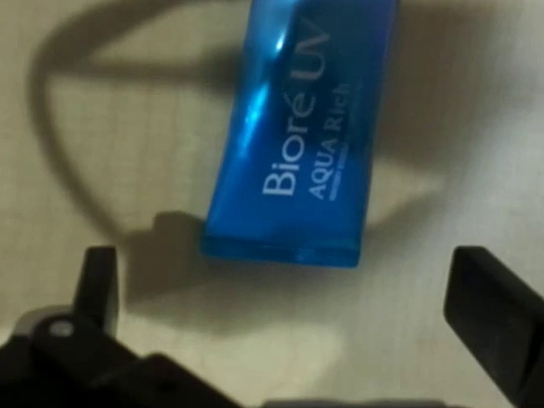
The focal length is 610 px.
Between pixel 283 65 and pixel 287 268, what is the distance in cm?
7.2

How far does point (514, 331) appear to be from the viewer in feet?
0.46

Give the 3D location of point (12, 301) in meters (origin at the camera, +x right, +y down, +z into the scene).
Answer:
(-0.083, 0.031, 0.186)

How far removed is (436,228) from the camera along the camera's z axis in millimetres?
237

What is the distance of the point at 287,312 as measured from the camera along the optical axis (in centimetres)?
22.2

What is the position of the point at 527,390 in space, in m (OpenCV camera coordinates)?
(0.038, 0.028, 0.100)

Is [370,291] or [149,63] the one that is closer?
[149,63]

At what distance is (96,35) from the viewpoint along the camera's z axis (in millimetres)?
181

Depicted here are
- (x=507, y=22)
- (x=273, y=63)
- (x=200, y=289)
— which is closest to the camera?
(x=273, y=63)

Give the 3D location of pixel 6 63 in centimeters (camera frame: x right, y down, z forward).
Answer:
(-7.9, -4.2, 17.3)

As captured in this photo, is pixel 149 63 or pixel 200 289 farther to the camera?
pixel 200 289

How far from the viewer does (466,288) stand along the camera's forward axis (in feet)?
0.53

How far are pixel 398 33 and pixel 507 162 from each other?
6.6 centimetres

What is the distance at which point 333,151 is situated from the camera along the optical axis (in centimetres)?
19.6

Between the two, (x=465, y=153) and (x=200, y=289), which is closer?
(x=200, y=289)

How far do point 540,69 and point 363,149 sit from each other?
0.08 m

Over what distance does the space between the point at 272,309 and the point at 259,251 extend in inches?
1.13

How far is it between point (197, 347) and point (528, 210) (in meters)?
0.14

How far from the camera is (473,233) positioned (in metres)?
0.24

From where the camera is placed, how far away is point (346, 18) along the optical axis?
18.5 centimetres

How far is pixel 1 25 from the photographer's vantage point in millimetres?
170

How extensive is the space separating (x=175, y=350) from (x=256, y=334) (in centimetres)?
2.9

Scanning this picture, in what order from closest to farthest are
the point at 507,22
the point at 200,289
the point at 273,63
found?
the point at 273,63
the point at 200,289
the point at 507,22
